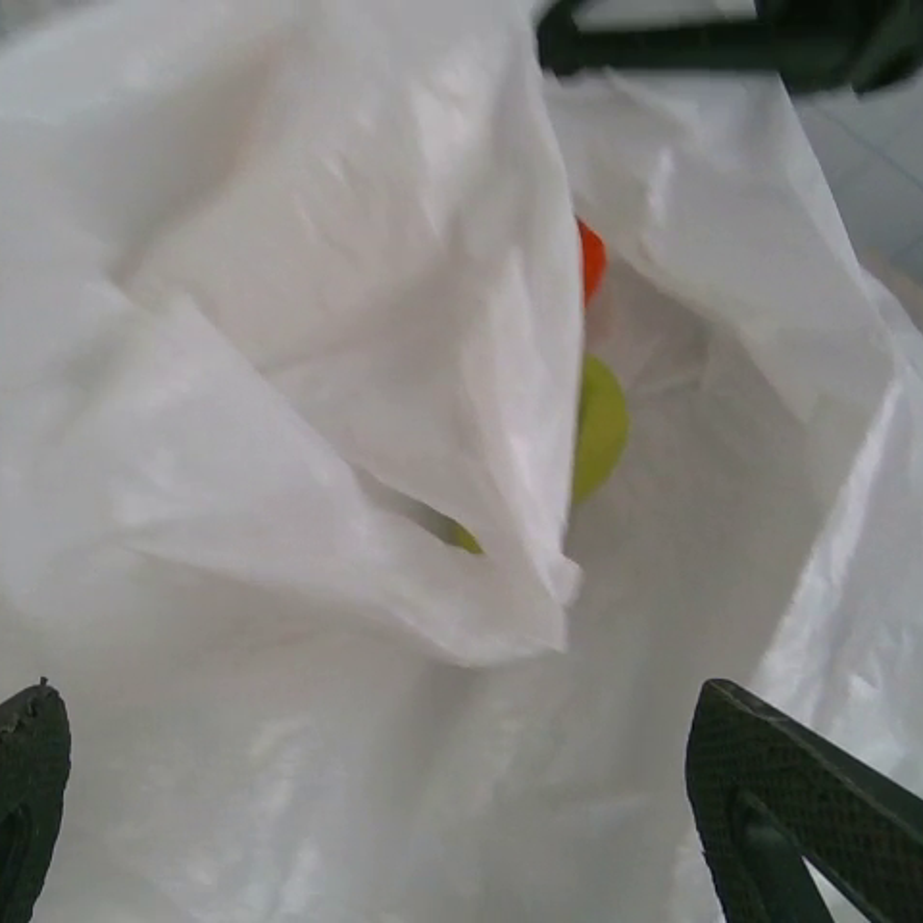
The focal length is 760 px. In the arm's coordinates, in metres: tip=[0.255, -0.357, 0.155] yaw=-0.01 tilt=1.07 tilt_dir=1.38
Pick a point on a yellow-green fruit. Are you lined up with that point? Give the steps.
Yellow-green fruit: pixel (598, 427)
Going straight down, the gripper lands at: (222, 842)
Offset right in the picture: about 0.114 m
Offset up in the picture: about 0.132 m
Picture right, in the arm's axes = (cos(yaw), sin(yaw)) = (cos(-0.01), sin(-0.01)) = (1.000, -0.010)
Picture up, in the arm's axes = (-sin(yaw), cos(yaw)) = (0.010, 1.000)
Move = offset right * picture right + offset up * picture up = 0.114 * (1.000, -0.010) + 0.132 * (0.010, 1.000) = (0.115, 0.131) m
New position = tip + move = (0.255, -0.357) + (0.115, 0.131) = (0.370, -0.226) m
Length of the move = sqrt(0.115^2 + 0.131^2) = 0.174 m
Lined up (within 0.02 m)? 0.174 >= 0.02, so no
